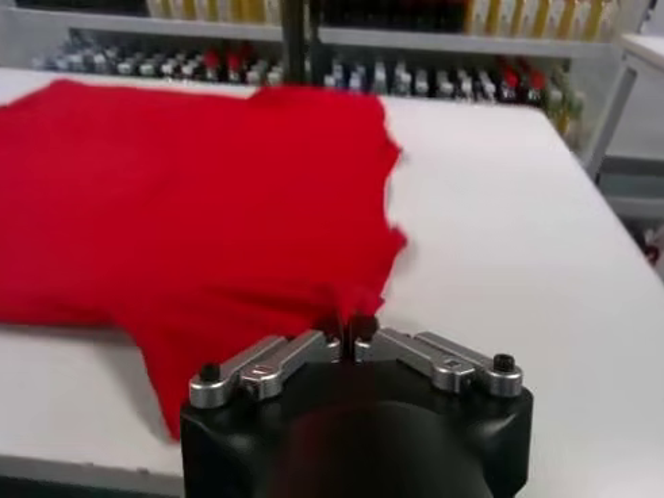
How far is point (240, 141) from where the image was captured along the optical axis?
21.92 inches

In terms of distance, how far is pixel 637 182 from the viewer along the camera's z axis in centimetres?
204.3

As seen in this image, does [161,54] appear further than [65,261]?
Yes

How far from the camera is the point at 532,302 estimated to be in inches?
14.01

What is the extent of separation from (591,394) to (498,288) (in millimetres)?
108

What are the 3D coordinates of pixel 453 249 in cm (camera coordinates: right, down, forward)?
(11.4, 0.1, 40.7)

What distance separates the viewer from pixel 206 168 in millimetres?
505

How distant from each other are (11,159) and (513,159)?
1.927 ft

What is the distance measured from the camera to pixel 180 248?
0.393 m

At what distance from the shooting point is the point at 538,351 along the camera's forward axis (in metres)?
0.317

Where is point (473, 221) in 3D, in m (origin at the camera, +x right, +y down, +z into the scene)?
(0.145, -0.028, 0.444)

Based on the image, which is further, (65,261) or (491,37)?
(491,37)

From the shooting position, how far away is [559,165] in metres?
0.544

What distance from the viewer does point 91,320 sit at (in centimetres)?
32.8

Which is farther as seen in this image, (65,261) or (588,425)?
(65,261)

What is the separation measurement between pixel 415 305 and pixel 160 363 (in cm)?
18.9

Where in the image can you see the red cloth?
(346, 305)

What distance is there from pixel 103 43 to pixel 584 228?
69.28 inches
